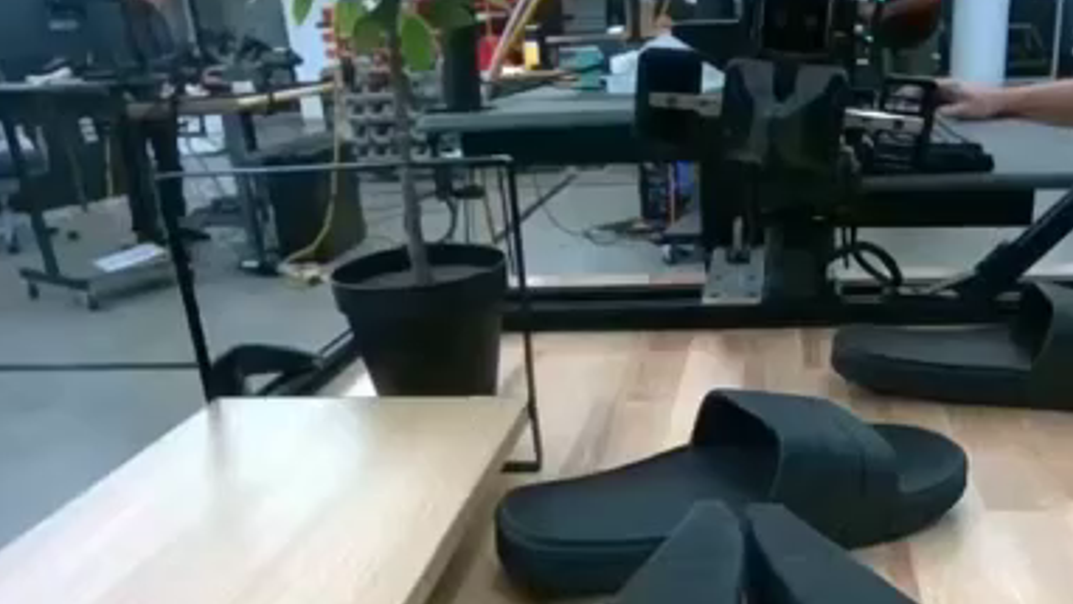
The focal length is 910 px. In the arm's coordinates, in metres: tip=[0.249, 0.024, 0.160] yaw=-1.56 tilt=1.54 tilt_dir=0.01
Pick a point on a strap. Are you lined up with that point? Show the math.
Strap: pixel (832, 487)
Going straight down, the gripper lands: below the picture
Gap right in the picture ≈ 0.060 m
Gap up in the picture ≈ 0.273 m
Picture right, in the arm's axes = (cos(yaw), sin(yaw)) = (cos(-1.56), sin(-1.56)) = (0.011, -1.000)
Picture up, in the arm's axes = (-sin(yaw), cos(yaw)) = (1.000, 0.011)
Move = gap right * picture right + gap up * picture up = 0.060 * (0.011, -1.000) + 0.273 * (1.000, 0.011) = (0.274, -0.057) m
Goal = tip + move = (0.249, 0.024) + (0.274, -0.057) = (0.523, -0.033) m
Length of the move = sqrt(0.274^2 + (-0.057)^2) = 0.280 m
Lined up (within 0.02 m)? 0.280 >= 0.02, so no
